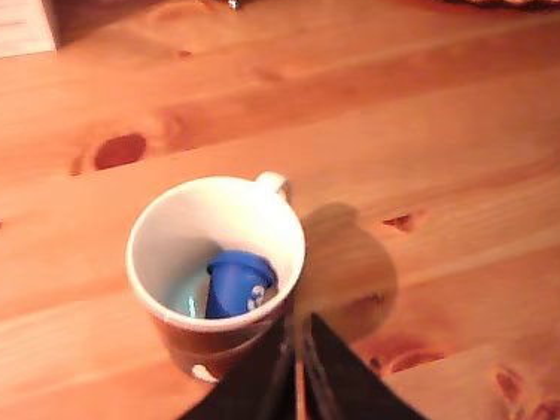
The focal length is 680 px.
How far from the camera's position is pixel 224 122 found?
46.9 centimetres

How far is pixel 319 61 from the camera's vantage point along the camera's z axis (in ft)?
1.665

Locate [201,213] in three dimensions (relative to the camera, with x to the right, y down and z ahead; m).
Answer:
(-0.040, 0.002, 0.348)

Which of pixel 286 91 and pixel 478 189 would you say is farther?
pixel 286 91

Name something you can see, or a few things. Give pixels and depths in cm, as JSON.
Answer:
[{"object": "dark blue coffee capsule", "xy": [237, 283], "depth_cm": 35.1}, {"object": "small patterned coffee cup", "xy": [148, 242], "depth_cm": 32.7}]

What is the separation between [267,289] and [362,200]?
0.354 ft

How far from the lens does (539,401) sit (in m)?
0.354

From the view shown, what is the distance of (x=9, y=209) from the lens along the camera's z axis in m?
0.421

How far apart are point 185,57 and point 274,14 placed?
3.39 inches

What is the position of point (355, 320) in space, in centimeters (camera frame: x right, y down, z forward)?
(4.2, 6.2, 38.0)

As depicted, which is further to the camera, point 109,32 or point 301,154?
point 109,32

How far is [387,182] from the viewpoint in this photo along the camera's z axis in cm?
43.8

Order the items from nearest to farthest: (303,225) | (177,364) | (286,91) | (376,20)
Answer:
(177,364) → (303,225) → (286,91) → (376,20)

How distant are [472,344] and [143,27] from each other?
0.341 meters

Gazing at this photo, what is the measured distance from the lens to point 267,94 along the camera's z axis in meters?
0.485

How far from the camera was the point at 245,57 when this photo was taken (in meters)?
0.509

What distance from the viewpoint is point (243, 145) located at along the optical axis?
456mm

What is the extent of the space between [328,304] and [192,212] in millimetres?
97
